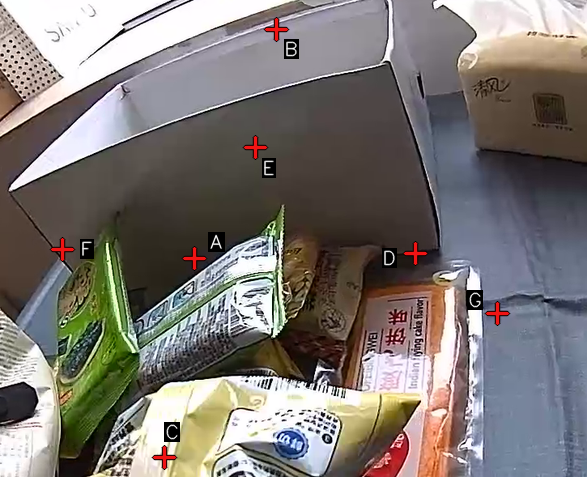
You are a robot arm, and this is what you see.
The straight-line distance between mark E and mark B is 20.5 centimetres.
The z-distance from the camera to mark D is 30.3 centimetres.
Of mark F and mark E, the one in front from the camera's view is mark E.
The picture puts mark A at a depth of 34.7 centimetres.
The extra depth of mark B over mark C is 34.0 centimetres.
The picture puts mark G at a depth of 24.5 centimetres.
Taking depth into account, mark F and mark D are 26.5 centimetres apart.
